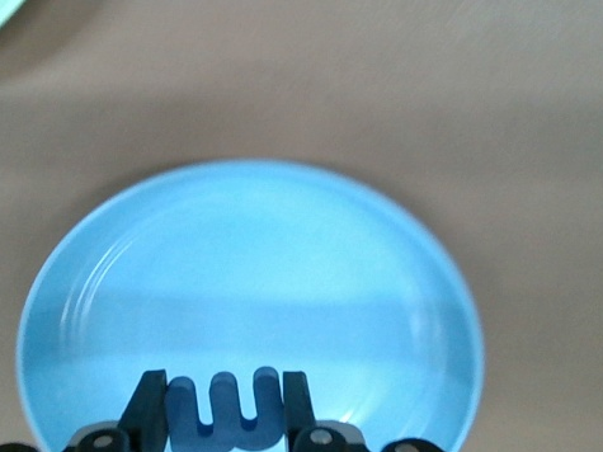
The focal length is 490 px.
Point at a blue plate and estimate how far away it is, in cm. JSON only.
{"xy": [238, 267], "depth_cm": 21.7}
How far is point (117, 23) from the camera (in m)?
0.194
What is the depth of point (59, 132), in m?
0.208
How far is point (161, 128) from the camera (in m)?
0.206
